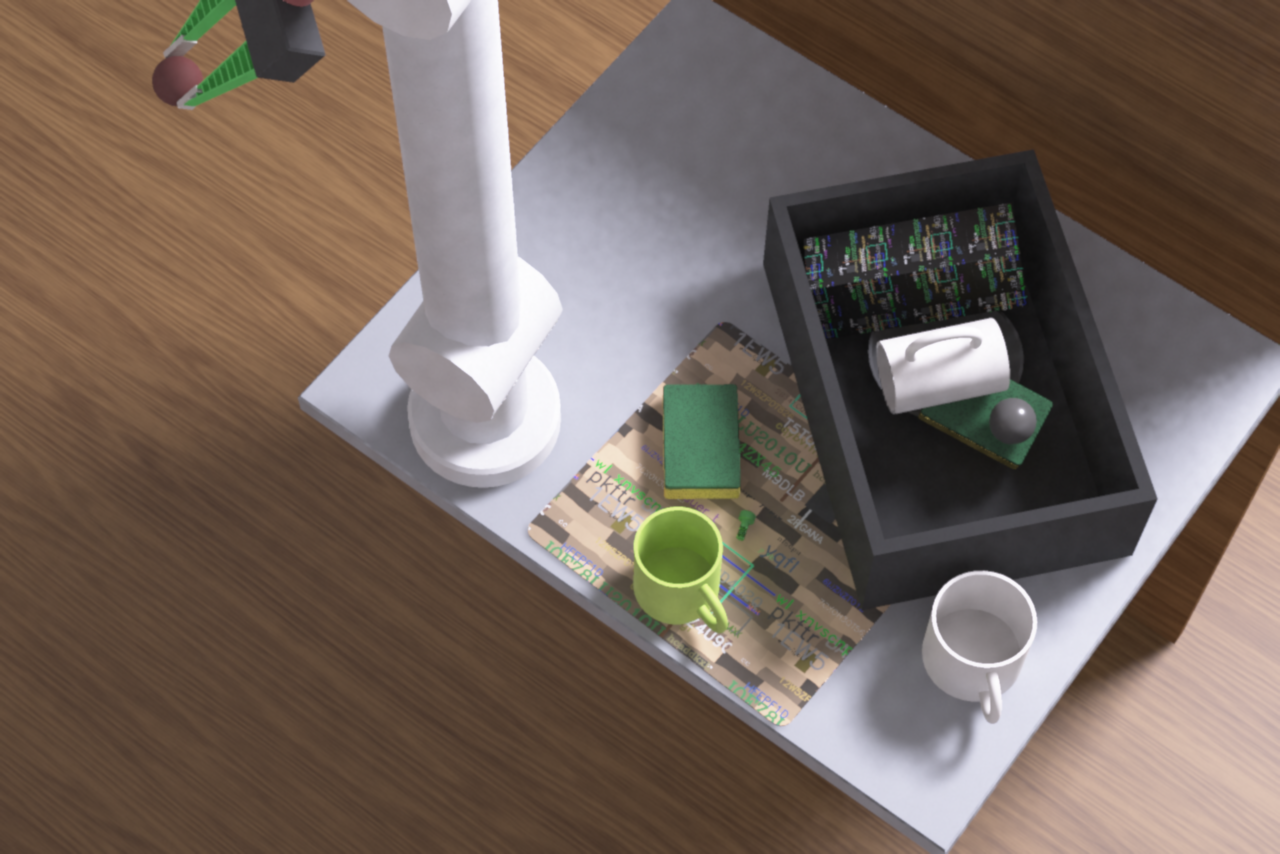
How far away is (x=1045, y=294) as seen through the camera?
2.323 metres

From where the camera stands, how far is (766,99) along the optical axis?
2489 millimetres

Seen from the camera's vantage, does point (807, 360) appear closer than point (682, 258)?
Yes

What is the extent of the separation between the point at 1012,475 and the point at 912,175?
0.299m

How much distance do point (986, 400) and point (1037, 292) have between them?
0.539ft

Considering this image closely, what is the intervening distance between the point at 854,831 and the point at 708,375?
0.882 m

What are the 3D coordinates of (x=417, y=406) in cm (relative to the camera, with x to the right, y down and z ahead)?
(-20.9, -1.9, 228.1)

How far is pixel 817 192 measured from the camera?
2.291 meters

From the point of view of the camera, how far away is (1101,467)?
88.57 inches

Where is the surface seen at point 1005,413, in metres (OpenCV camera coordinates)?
(0.331, -0.012, 2.199)

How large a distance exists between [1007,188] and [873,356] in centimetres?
21.3

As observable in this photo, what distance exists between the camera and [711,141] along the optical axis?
2.465m

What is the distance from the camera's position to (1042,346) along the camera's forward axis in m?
2.350

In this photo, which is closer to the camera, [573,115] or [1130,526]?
[1130,526]

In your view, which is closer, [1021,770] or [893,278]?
[893,278]

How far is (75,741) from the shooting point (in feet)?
9.985

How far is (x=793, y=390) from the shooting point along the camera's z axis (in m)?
2.329

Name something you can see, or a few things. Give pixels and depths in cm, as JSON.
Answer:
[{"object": "mug", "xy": [679, 568], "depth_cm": 223.6}, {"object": "bolt", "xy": [745, 523], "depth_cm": 225.0}]
